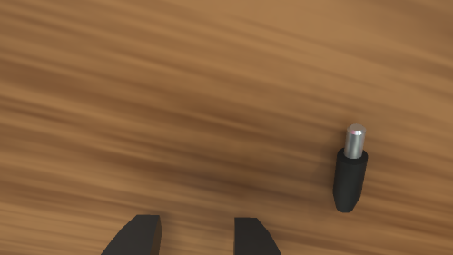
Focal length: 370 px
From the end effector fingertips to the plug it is 56 millimeters.
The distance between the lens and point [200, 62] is 103 millimeters.
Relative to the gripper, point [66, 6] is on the left.
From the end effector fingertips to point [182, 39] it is 64 millimeters.
